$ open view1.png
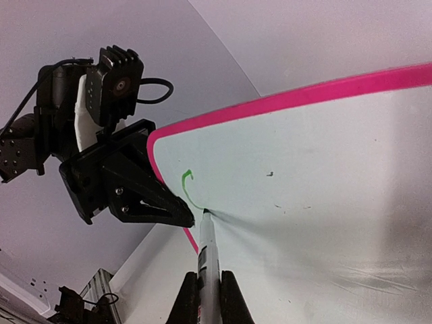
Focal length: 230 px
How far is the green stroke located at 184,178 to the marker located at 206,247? Roughly 4.9 centimetres.
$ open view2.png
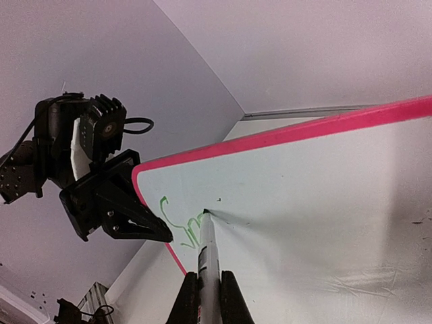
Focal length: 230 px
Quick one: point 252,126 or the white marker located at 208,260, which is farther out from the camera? That would be point 252,126.
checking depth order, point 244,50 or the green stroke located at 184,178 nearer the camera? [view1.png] The green stroke located at 184,178 is closest.
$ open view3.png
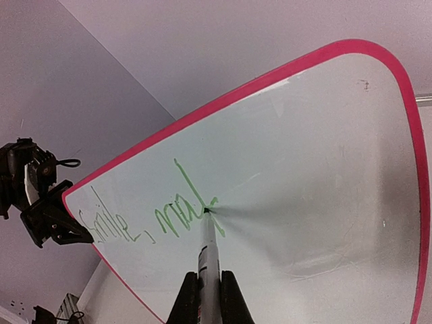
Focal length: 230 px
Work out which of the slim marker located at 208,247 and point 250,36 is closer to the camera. That's the slim marker located at 208,247.
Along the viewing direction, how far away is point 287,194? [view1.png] Looks like 9.5 centimetres.
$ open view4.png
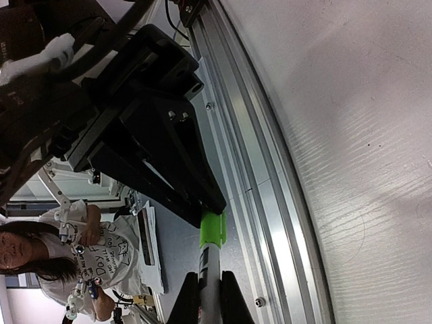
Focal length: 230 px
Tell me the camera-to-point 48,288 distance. It's roughly 76.4 centimetres from the lens.
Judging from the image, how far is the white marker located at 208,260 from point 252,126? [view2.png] It comes to 63.4 centimetres.
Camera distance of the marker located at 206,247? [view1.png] 10.9 centimetres or so.
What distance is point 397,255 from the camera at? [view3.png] Depth: 9.8 centimetres.
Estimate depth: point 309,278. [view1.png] The camera is 11.0 centimetres from point 309,278.
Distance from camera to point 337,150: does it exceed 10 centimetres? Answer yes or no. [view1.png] no
